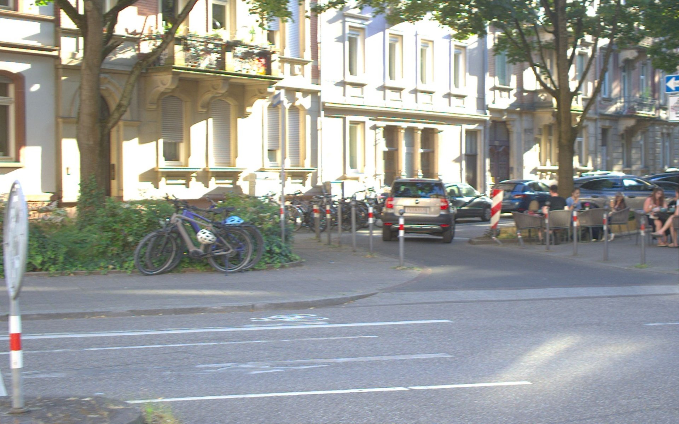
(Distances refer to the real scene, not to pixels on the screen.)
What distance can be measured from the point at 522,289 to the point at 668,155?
52.8m

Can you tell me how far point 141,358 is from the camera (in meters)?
10.7

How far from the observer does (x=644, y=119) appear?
2482 inches

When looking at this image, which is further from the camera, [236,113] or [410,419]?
[236,113]

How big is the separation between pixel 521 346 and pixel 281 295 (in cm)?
580

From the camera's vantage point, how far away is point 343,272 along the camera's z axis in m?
19.7

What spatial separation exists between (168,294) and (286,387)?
7.85 m

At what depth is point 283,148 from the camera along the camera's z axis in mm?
42440

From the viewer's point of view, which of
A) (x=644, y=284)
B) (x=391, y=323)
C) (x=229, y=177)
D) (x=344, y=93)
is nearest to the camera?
(x=391, y=323)

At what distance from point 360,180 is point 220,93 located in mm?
7951

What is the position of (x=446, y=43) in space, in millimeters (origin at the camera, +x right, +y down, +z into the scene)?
(4353, -6476, 48093)

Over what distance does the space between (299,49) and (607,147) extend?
25608 mm

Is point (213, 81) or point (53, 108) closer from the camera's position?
point (53, 108)

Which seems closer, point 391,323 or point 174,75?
point 391,323

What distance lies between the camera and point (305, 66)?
4034 cm

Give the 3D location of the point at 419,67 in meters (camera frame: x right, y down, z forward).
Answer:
(3.16, -5.35, 46.37)

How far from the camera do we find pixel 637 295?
57.6 ft

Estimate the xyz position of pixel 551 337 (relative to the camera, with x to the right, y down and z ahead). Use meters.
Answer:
(2.15, 1.29, 12.14)

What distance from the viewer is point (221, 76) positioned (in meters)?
35.7

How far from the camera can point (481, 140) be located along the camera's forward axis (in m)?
50.8

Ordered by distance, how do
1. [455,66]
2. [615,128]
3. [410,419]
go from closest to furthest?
[410,419], [455,66], [615,128]

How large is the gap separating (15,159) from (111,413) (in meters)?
24.6

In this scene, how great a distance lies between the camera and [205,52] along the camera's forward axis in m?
34.9
